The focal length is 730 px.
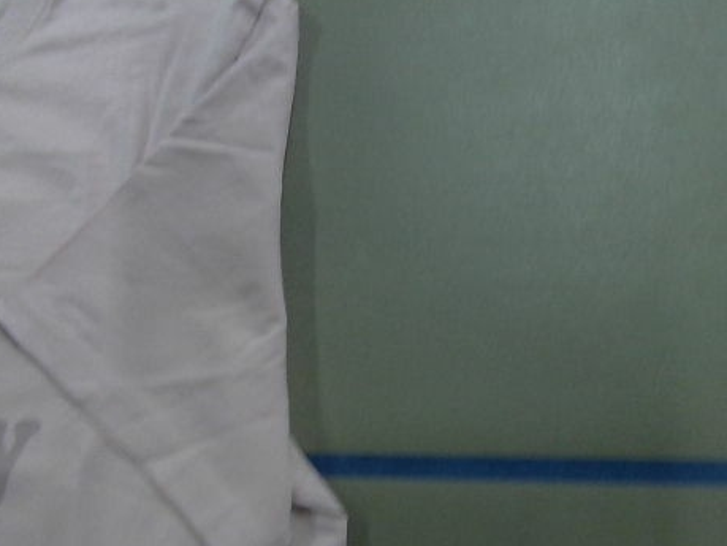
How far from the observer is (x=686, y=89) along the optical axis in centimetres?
32.5

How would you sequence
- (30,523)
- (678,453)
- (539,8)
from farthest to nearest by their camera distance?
(539,8)
(30,523)
(678,453)

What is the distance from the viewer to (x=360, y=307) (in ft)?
1.054

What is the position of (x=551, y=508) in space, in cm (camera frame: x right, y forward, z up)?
(7.4, 28.9, -9.3)

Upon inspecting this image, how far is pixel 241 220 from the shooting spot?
1.105 ft

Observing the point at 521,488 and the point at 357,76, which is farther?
the point at 357,76

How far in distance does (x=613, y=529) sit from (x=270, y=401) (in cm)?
14.7

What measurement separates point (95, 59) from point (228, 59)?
72 mm

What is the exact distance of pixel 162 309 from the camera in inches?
13.11

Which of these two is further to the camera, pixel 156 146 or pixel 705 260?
pixel 156 146

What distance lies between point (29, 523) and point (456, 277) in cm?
21.5

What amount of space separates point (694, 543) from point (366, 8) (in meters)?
0.275

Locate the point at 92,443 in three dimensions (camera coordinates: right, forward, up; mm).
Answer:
(-120, 321, -76)

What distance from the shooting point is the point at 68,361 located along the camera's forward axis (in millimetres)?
333

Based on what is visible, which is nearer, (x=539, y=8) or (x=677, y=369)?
(x=677, y=369)

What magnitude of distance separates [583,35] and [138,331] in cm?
24.5

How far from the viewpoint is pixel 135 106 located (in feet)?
1.188

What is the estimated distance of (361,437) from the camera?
0.306 m

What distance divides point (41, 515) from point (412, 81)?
0.257 meters

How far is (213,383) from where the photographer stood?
1.048 feet

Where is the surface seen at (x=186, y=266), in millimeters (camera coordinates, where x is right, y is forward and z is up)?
(-82, 336, 3)

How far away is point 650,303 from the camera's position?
0.998ft

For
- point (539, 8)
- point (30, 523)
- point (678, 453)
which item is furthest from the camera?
point (539, 8)
